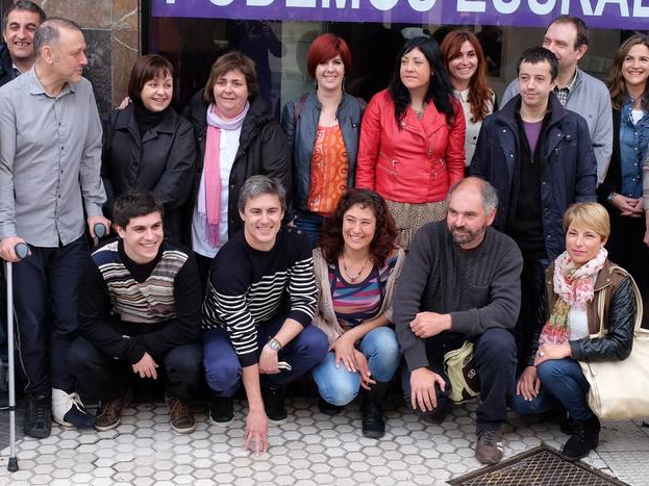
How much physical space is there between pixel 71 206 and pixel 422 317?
6.04 feet

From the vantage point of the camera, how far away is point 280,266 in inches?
210

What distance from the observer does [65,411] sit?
5.46m

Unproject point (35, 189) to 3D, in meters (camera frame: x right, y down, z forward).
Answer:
(-1.41, -0.26, 5.17)

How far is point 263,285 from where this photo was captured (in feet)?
17.5

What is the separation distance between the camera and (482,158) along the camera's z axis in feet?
18.6

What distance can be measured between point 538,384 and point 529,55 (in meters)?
1.69

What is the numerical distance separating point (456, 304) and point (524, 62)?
1.31 metres

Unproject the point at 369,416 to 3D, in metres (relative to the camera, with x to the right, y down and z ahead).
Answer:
(0.23, 0.91, 5.51)

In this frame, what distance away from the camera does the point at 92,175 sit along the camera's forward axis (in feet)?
17.8

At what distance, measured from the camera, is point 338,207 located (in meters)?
5.39

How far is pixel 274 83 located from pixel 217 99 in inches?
45.3

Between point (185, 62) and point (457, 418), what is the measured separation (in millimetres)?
2623

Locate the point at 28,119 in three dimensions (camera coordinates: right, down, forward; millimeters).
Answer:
(-1433, -601, 5115)

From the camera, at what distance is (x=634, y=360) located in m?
5.16

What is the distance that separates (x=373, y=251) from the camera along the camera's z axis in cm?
547

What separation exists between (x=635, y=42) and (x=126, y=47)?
289cm

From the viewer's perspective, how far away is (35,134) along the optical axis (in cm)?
512
